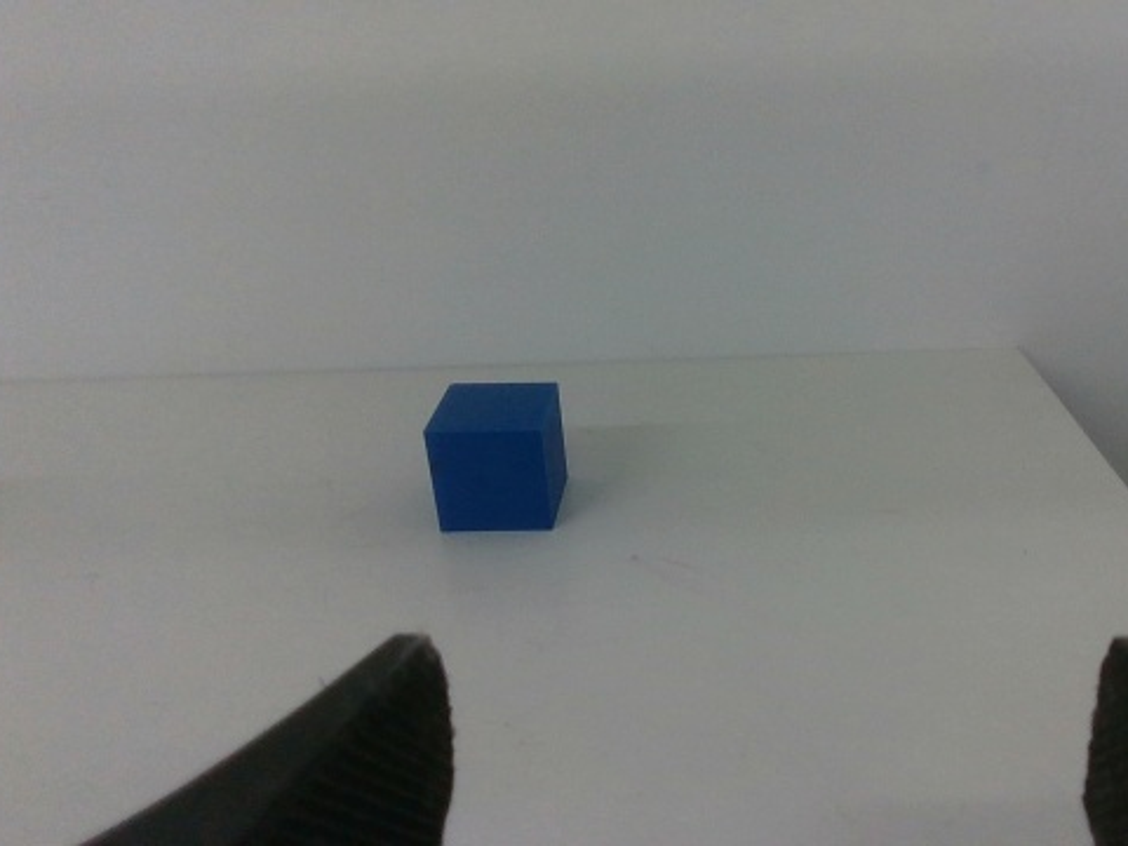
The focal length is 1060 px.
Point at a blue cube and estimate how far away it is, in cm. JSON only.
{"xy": [497, 459], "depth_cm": 45.8}
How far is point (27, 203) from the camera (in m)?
0.614
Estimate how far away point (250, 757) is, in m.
0.087
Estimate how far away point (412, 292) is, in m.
0.640
